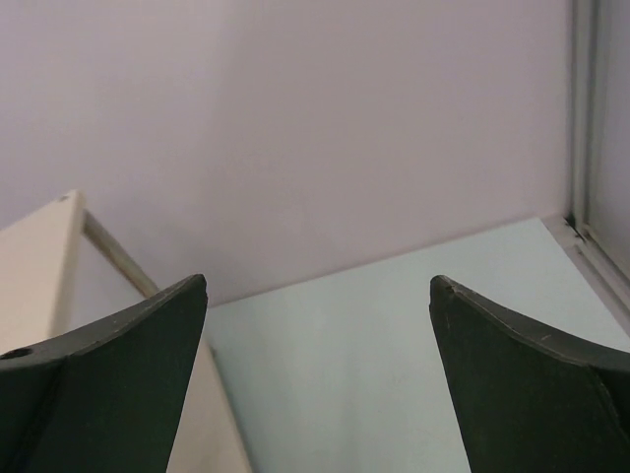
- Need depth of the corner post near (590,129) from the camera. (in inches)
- 20 in
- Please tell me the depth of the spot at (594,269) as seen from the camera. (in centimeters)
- 53 cm
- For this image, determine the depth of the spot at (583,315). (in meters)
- 0.48 m
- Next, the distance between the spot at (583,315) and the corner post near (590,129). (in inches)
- 10 in
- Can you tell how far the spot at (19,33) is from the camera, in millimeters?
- 468 mm
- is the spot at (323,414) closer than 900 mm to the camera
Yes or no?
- yes
